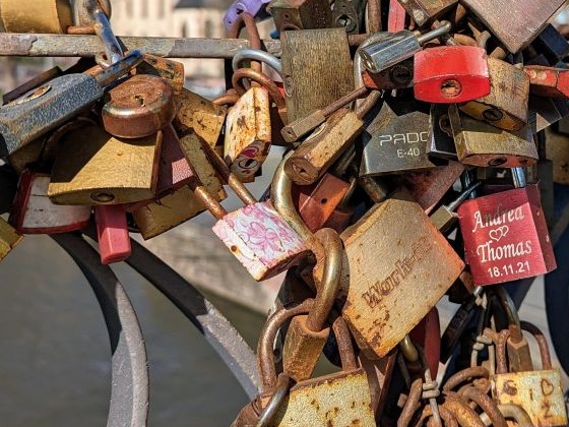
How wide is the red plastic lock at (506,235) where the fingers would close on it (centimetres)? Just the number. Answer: 3.8
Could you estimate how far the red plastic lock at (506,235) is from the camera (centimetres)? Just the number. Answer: 48.8
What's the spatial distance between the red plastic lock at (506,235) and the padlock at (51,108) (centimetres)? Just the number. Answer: 19.1
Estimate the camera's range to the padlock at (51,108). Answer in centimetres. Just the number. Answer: 42.5
